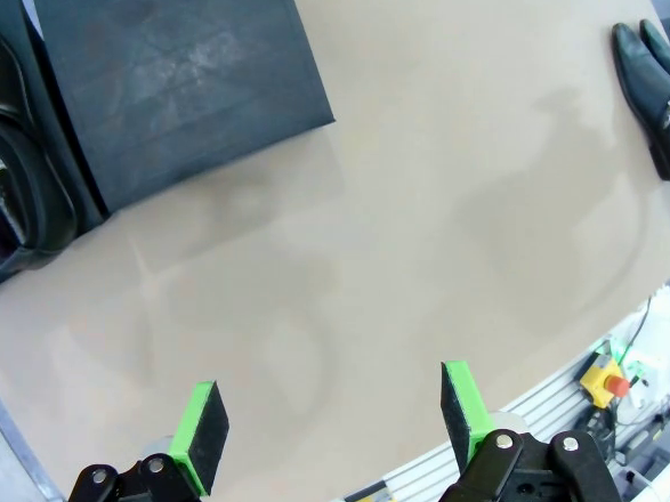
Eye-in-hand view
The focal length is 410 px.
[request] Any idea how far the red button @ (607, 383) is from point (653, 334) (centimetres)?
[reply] 16.1
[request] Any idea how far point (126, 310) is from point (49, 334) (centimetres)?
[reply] 9.8
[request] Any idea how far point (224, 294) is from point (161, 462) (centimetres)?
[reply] 32.4
